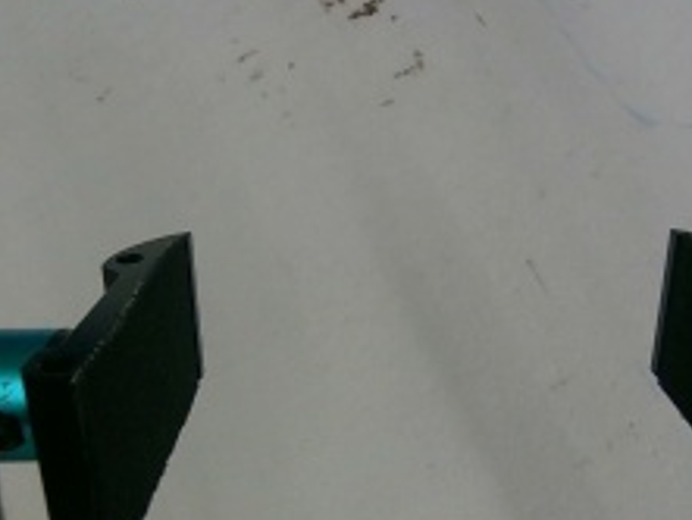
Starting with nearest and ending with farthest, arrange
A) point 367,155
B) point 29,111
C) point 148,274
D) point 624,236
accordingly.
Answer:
point 148,274, point 624,236, point 367,155, point 29,111

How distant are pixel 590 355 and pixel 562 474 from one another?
0.04 metres

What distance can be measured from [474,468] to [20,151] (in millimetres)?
226

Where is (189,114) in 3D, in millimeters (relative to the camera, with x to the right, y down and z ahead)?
(-65, -61, 283)

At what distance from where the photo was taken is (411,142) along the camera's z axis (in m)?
0.27

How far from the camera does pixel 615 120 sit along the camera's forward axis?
25.4cm

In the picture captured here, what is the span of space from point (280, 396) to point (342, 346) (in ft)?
0.10

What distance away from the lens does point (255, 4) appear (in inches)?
11.36

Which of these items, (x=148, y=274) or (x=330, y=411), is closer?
(x=148, y=274)

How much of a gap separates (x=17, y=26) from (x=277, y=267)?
0.17m

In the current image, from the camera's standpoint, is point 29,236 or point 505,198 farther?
point 29,236

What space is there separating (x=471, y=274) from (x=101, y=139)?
0.537 feet

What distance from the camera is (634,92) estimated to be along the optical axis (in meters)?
0.26

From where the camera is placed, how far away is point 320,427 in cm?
24.8

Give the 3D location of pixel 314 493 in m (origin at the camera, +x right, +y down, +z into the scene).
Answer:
(-0.011, 0.082, 0.244)

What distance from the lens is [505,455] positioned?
0.775 feet

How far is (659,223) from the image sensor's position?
0.800 ft

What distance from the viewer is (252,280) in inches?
10.38

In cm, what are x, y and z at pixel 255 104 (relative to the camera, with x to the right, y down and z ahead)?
(-3.7, -6.4, 27.9)

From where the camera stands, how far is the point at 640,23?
26.0 cm

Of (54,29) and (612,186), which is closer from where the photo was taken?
(612,186)

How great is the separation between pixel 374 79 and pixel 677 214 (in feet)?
0.41

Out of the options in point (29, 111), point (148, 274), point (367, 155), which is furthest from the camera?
point (29, 111)
